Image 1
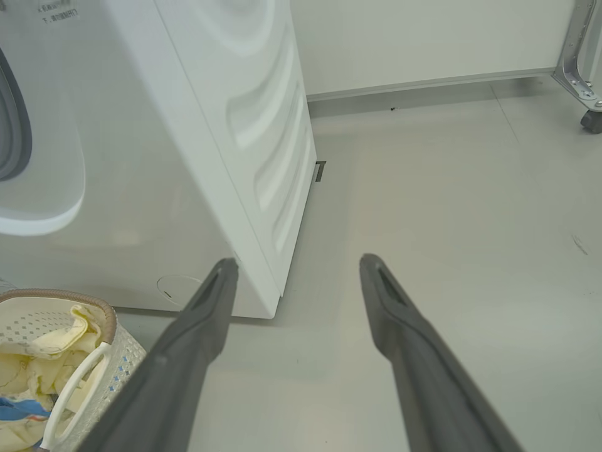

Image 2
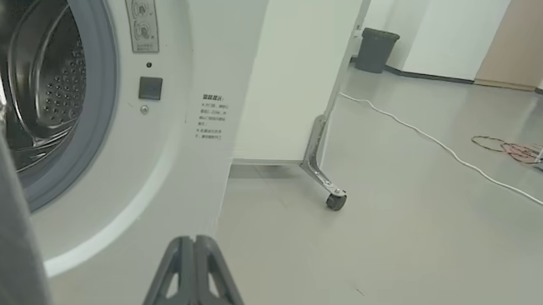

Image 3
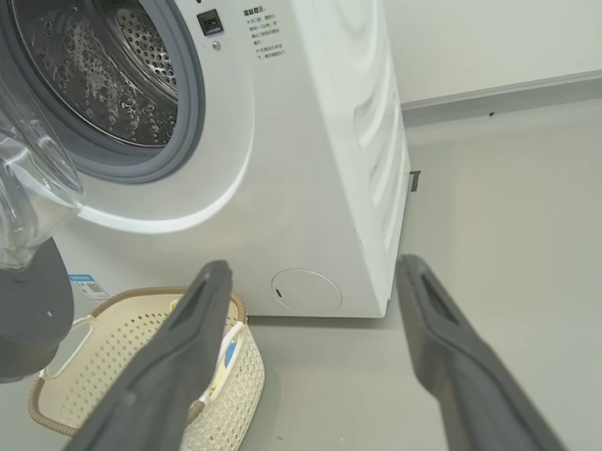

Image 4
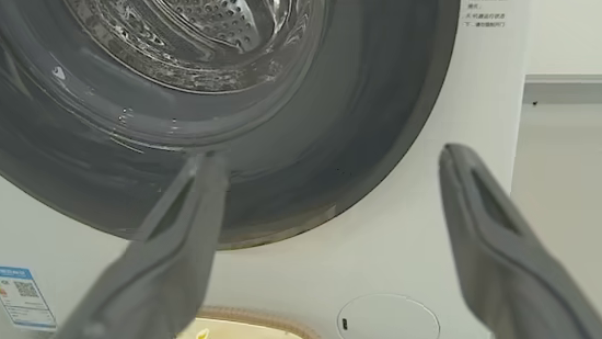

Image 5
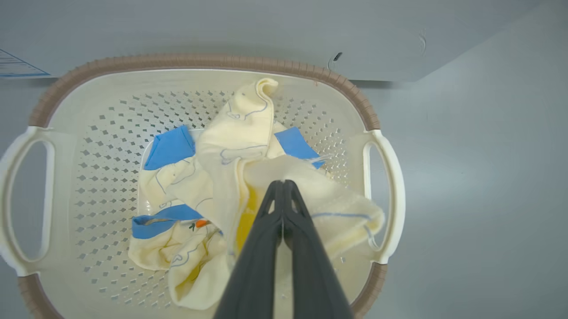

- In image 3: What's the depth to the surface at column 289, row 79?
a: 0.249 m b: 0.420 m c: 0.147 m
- b: 0.420 m
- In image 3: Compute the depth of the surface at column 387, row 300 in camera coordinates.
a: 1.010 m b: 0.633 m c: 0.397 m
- b: 0.633 m
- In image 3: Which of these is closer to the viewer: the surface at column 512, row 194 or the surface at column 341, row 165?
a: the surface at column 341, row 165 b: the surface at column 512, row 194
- a: the surface at column 341, row 165
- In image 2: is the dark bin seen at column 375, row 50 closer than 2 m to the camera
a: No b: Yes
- a: No
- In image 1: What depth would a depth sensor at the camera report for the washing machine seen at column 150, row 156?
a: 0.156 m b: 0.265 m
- b: 0.265 m
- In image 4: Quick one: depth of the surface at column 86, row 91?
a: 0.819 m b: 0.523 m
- b: 0.523 m
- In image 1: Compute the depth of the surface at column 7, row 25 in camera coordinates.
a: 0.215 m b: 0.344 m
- a: 0.215 m
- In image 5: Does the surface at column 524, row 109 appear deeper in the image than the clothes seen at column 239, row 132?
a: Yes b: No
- a: Yes
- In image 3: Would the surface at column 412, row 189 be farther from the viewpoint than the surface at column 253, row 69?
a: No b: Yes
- b: Yes
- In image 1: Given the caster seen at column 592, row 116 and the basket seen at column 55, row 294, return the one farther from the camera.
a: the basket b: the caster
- b: the caster
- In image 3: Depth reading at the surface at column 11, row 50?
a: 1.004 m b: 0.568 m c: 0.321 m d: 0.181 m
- b: 0.568 m
